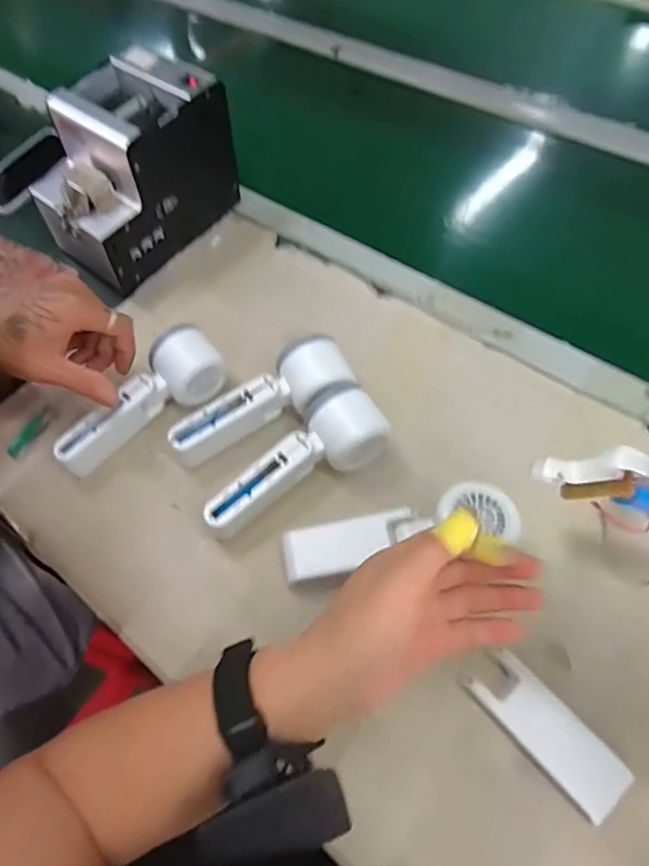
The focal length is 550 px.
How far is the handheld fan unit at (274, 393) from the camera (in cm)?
47.0
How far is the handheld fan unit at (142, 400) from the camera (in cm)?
48.2
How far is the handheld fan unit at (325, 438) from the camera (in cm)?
44.4
